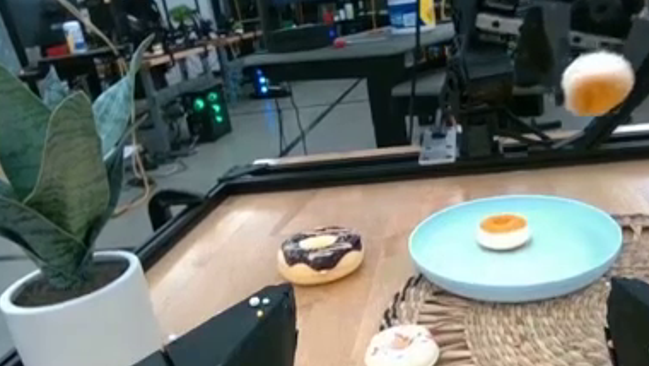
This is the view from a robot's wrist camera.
Distance from the surface at (x=125, y=2) to the surface at (x=554, y=139)?
(a) 399.3 inches (b) 167.3 inches (c) 258.5 inches
b
Tell me how far into the scene the surface at (x=212, y=223) sits, measured from the camera.
(a) 85.7 inches (b) 49.0 inches (c) 28.1 inches (d) 16.1 inches
c
Is it more than 20 inches from the camera to the surface at (x=431, y=110)?
(a) No (b) Yes
b
